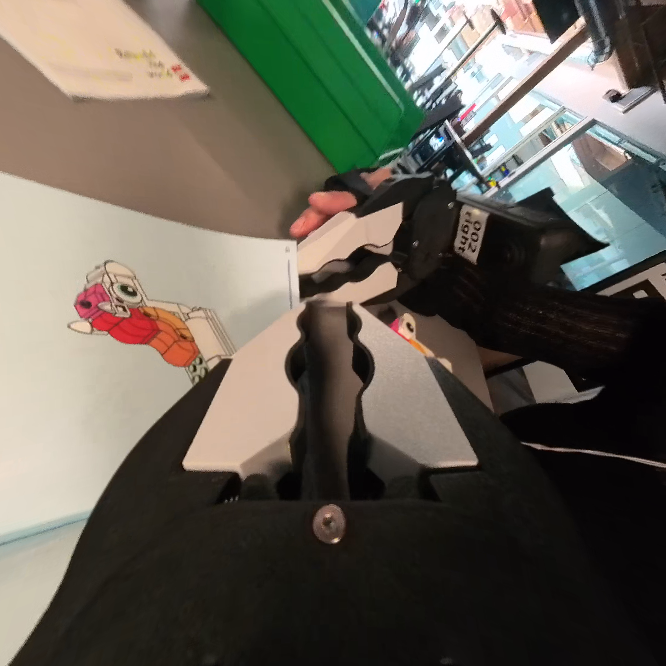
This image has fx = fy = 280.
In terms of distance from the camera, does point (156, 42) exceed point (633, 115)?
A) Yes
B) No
B
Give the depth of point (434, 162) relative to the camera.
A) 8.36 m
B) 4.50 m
B
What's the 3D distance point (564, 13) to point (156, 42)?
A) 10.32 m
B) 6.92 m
B
